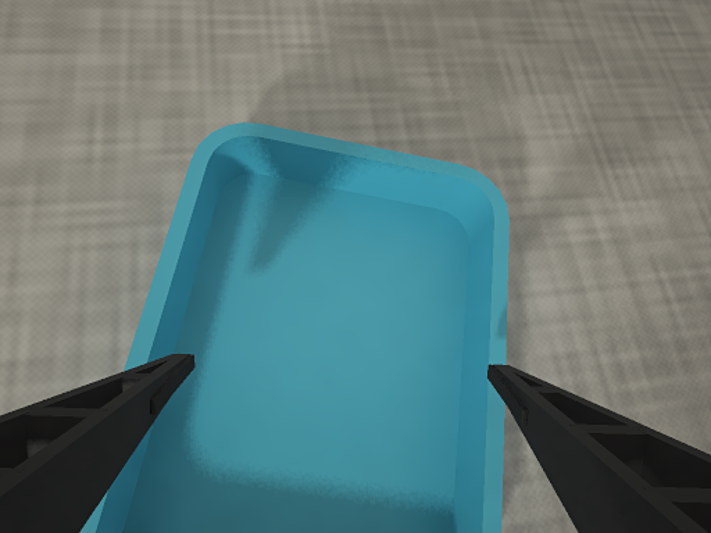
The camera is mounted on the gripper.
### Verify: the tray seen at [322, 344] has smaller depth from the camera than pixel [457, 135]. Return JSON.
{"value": true}

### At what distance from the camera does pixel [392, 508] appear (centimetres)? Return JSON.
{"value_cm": 15.7}

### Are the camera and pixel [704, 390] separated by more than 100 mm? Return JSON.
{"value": true}

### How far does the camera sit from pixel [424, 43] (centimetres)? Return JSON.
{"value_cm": 23.5}

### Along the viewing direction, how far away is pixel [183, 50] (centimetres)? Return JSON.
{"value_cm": 21.4}

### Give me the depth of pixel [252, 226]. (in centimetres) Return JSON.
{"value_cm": 18.5}

